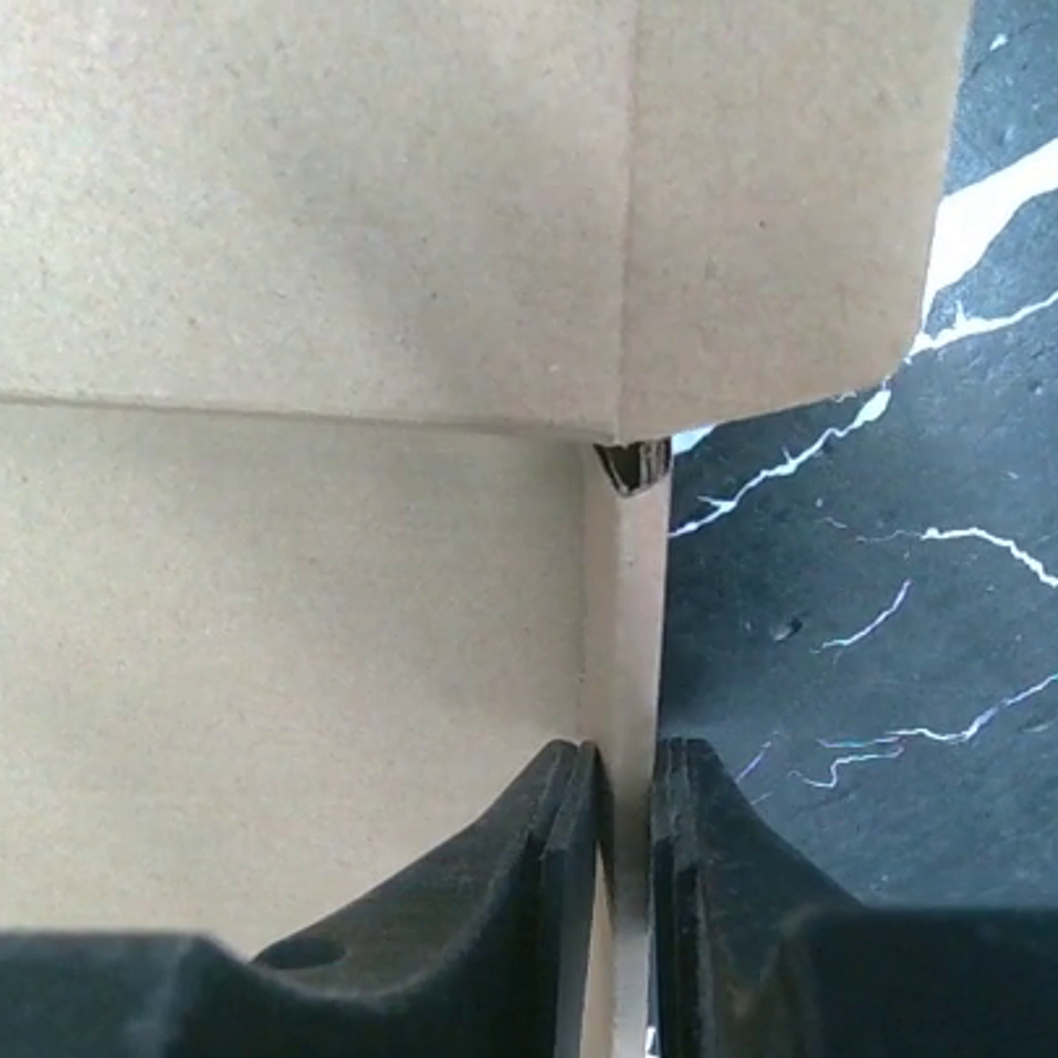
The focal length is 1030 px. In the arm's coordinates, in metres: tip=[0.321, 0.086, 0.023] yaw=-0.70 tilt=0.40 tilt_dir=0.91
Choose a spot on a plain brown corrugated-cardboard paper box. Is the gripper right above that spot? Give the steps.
Plain brown corrugated-cardboard paper box: pixel (197, 651)
Where the gripper would land: (622, 752)
Gap right in the image ~ -0.061 m
Gap up in the image ~ 0.014 m
Image right, in the arm's axes = (cos(yaw), sin(yaw)) = (cos(-0.70), sin(-0.70)) = (0.765, -0.644)
Image up, in the arm's axes = (-sin(yaw), cos(yaw)) = (0.644, 0.765)
Move = gap right * image right + gap up * image up = -0.061 * (0.765, -0.644) + 0.014 * (0.644, 0.765) = (-0.038, 0.050) m
Goal = tip + move = (0.321, 0.086) + (-0.038, 0.050) = (0.283, 0.136) m
Length of the move = sqrt((-0.038)**2 + 0.050**2) = 0.063 m
Lined up (within 0.02 m)? 0.063 >= 0.02, so no
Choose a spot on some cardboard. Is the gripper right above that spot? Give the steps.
Cardboard: pixel (604, 220)
Where the gripper would land: (622, 752)
Gap right in the image ~ 0.000 m
Gap up in the image ~ 0.075 m
Image right, in the arm's axes = (cos(yaw), sin(yaw)) = (cos(-0.70), sin(-0.70)) = (0.765, -0.644)
Image up, in the arm's axes = (-sin(yaw), cos(yaw)) = (0.644, 0.765)
Move = gap right * image right + gap up * image up = 0.000 * (0.765, -0.644) + 0.075 * (0.644, 0.765) = (0.048, 0.057) m
Goal = tip + move = (0.321, 0.086) + (0.048, 0.057) = (0.369, 0.143) m
Length of the move = sqrt(0.048**2 + 0.057**2) = 0.075 m
Lined up (within 0.02 m)? 0.075 >= 0.02, so no
